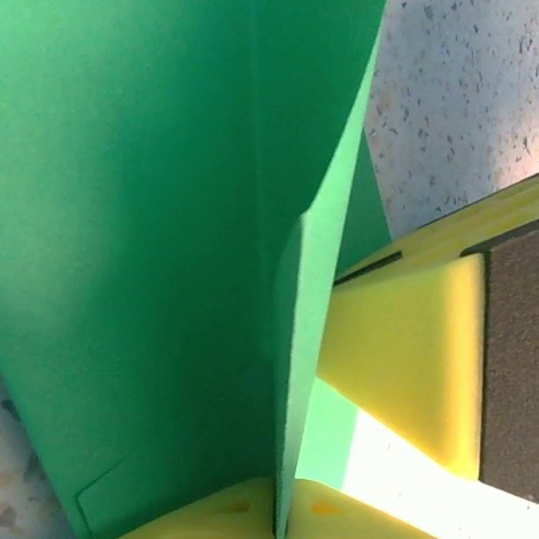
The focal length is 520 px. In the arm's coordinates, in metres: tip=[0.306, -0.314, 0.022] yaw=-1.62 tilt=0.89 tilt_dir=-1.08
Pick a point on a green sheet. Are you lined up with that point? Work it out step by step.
Green sheet: at (130, 165)
Spot straight below the gripper: (249, 494)
Offset right in the picture ≈ -0.024 m
Offset up in the picture ≈ 0.057 m
Picture right, in the arm's axes = (cos(yaw), sin(yaw)) = (cos(-1.62), sin(-1.62)) = (-0.049, -0.999)
Picture up, in the arm's axes = (-sin(yaw), cos(yaw)) = (0.999, -0.049)
Move = offset right * picture right + offset up * picture up = -0.024 * (-0.049, -0.999) + 0.057 * (0.999, -0.049) = (0.058, 0.021) m
Target = tip + move = (0.306, -0.314) + (0.058, 0.021) = (0.364, -0.293) m
Distance to move = sqrt(0.058^2 + 0.021^2) = 0.062 m
Lined up (within 0.02 m)? 0.062 >= 0.02, so no
